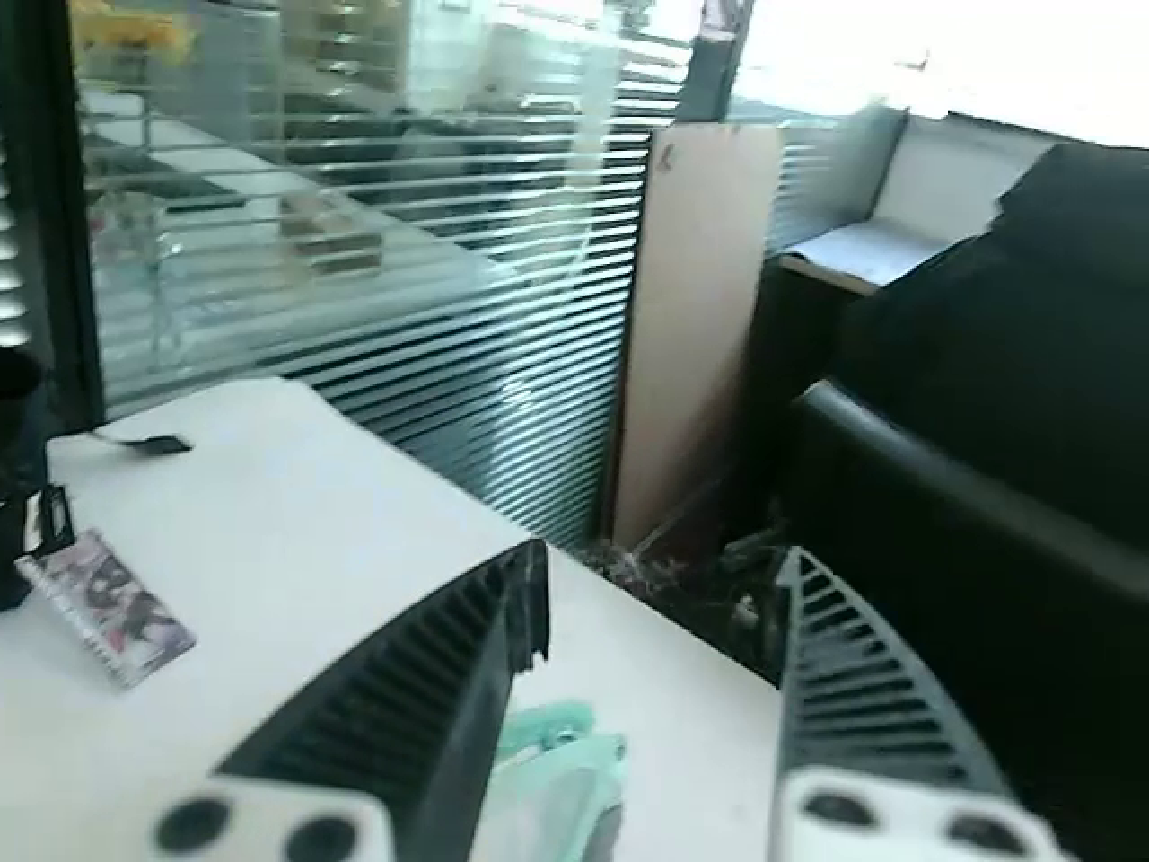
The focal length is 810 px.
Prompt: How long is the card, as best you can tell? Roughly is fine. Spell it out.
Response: nine centimetres

